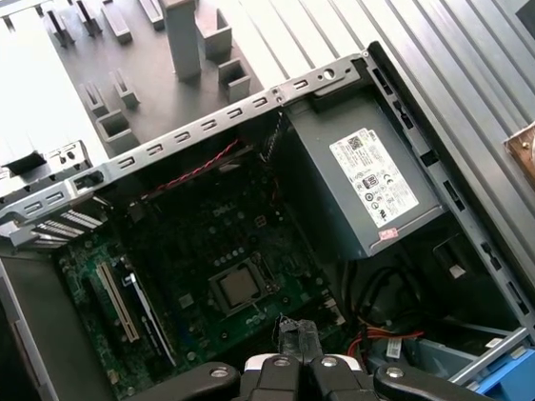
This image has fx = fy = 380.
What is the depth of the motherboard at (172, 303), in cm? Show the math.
True size ≈ 25.0 cm
Edge pixels: (90, 339), (309, 245)
Size in pixels = √((309 - 90)² + (339 - 245)²) = 238 px
Depth = focal length × true size / size in pixels = 380 × 25.0 / 238 = 39.9 cm
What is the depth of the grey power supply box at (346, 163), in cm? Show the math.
True size ≈ 12.5 cm
Edge pixels: (317, 108), (389, 244)
Size in pixels = √((389 - 317)² + (244 - 108)²) = 154 px
Depth = focal length × true size / size in pixels = 380 × 12.5 / 154 = 30.8 cm
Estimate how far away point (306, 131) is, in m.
0.311
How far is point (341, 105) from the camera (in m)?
0.321
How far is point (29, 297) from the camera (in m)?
0.318
